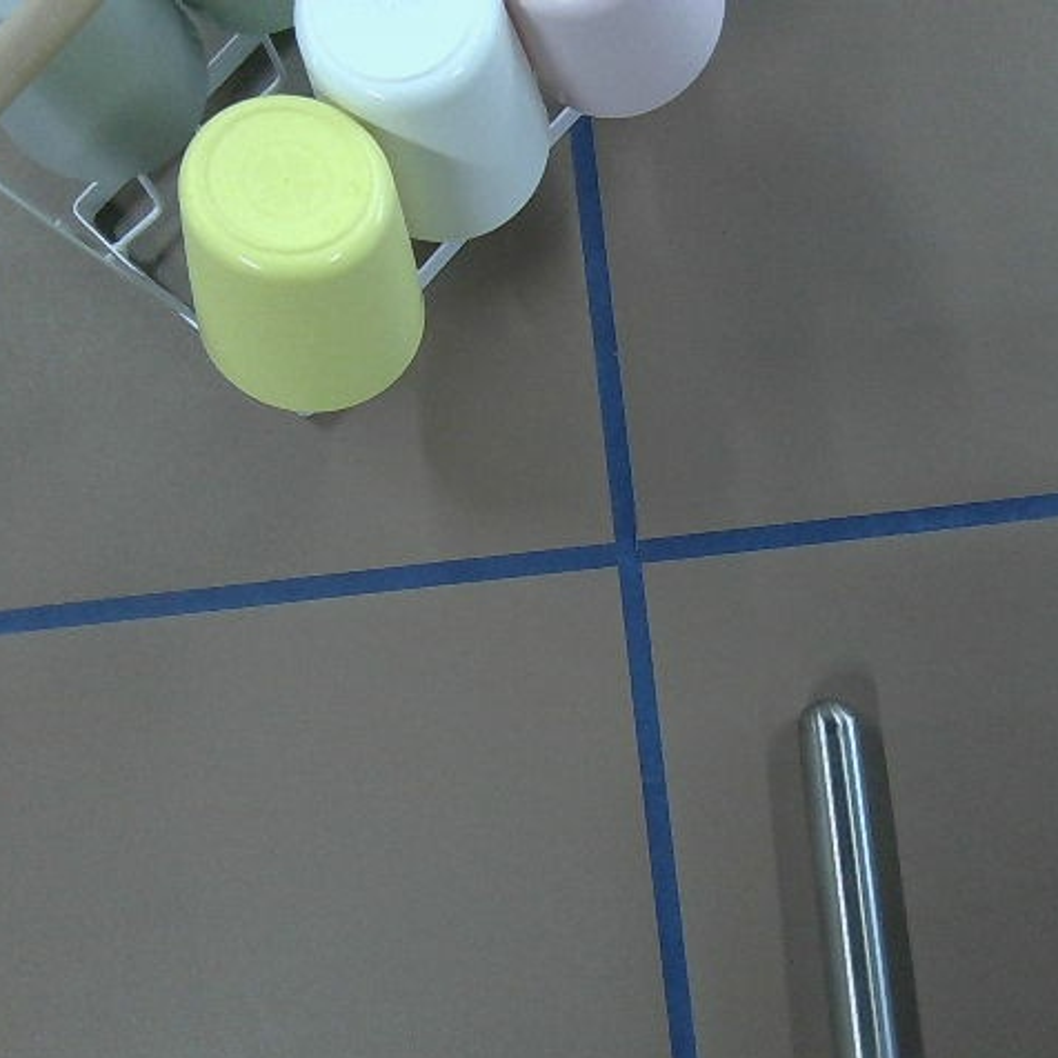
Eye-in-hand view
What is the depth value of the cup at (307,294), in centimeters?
about 28.8 cm

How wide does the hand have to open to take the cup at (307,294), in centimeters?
about 6.3 cm

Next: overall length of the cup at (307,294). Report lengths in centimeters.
about 9.8 cm

